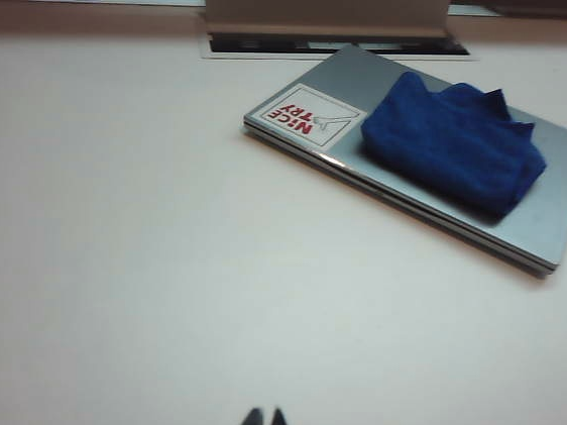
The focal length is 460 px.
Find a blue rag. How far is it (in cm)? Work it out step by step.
Pixel: (454, 140)
Edges: (382, 102), (542, 172)
Size in pixels = sqrt((542 - 382)^2 + (172 - 102)^2) = 175 px
Real size ≈ 16.6 cm
Depth = focal length * real size / size in pixels = 460 * 16.6 / 175 = 43.6 cm
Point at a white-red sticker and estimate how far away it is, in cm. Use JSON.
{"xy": [315, 116], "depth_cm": 48.4}
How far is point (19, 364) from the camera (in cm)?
29.1
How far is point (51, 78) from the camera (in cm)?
51.0
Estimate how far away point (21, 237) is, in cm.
35.8
